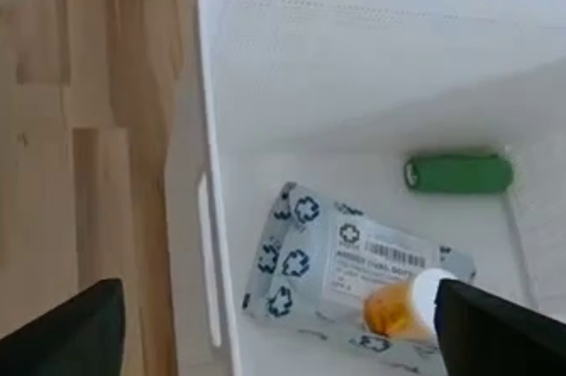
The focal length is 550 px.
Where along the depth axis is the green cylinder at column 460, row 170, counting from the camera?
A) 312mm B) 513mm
B) 513mm
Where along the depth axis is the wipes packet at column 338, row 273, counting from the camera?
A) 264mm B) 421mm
B) 421mm
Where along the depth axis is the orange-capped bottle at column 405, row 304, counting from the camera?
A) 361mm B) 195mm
A) 361mm
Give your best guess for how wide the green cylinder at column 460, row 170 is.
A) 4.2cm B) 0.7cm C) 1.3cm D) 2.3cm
A) 4.2cm
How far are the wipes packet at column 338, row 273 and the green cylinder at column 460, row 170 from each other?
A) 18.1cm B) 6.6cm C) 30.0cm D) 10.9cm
A) 18.1cm
